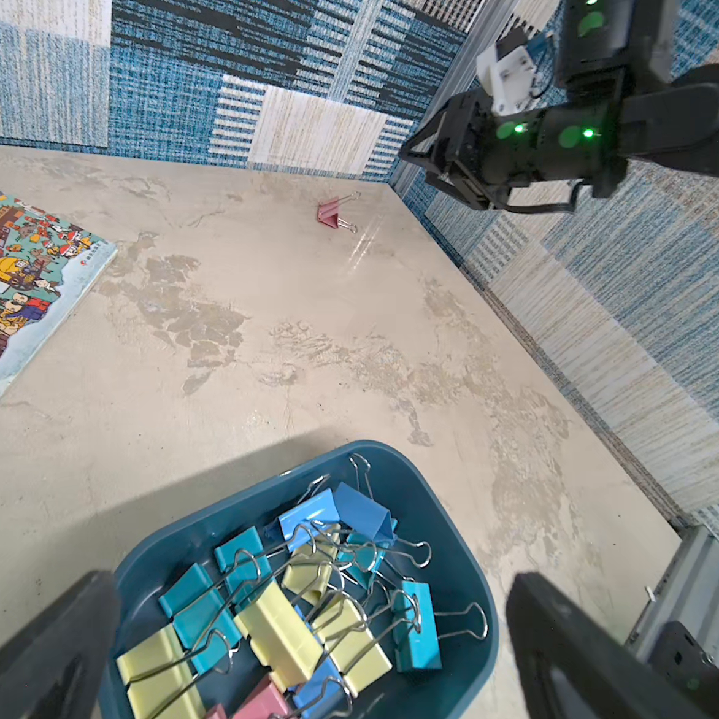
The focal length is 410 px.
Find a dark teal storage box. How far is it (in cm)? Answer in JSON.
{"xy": [416, 701], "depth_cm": 26.8}
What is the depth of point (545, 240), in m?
0.659
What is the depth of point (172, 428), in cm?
33.8
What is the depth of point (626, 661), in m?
0.068
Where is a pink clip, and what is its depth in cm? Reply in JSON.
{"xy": [265, 701], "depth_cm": 23.8}
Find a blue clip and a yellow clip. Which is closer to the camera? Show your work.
Blue clip: pixel (367, 517), depth ≈ 31.7 cm
Yellow clip: pixel (285, 645), depth ≈ 24.2 cm
Depths: 24.2 < 31.7
Closer: yellow clip
